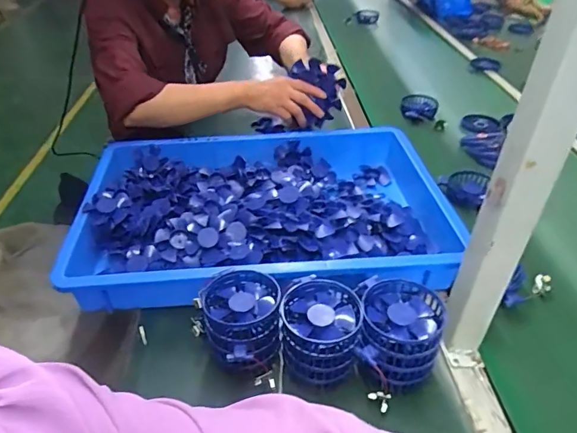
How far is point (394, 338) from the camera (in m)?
0.471
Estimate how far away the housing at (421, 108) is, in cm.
109.7
